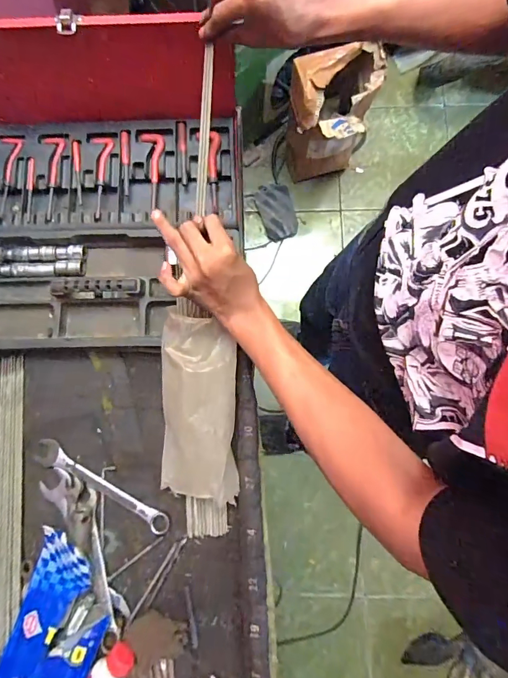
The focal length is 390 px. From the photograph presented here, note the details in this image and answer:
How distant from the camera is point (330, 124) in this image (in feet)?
3.06

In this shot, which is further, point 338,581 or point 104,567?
point 338,581

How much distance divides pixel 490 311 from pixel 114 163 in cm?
50.2

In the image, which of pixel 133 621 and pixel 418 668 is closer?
pixel 133 621

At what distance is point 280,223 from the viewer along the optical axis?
4.186 feet

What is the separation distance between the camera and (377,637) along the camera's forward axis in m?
1.27

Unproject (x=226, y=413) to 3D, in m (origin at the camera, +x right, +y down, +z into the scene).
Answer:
(-0.034, 0.082, 0.480)

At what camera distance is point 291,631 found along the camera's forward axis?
1.22 meters

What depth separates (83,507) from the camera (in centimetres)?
52.5

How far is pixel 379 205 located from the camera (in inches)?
51.24

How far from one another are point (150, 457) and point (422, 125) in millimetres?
1399

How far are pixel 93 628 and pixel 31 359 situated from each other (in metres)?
0.32

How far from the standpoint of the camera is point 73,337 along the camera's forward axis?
1.758 ft

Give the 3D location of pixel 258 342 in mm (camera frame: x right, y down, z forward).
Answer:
(3, -1, 428)

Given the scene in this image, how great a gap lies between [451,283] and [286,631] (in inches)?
49.37

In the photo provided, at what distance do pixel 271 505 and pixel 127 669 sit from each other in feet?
2.81

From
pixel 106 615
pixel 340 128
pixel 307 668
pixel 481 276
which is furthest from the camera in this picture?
pixel 307 668

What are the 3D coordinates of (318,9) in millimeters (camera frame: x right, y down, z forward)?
(63, -320, 336)

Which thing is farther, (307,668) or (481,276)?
(307,668)

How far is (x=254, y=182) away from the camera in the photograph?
50.91 inches

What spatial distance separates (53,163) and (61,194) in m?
0.05

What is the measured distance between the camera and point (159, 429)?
1.778 feet

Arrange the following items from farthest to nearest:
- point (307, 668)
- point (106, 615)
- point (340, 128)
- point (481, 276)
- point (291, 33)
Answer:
point (307, 668), point (340, 128), point (106, 615), point (291, 33), point (481, 276)
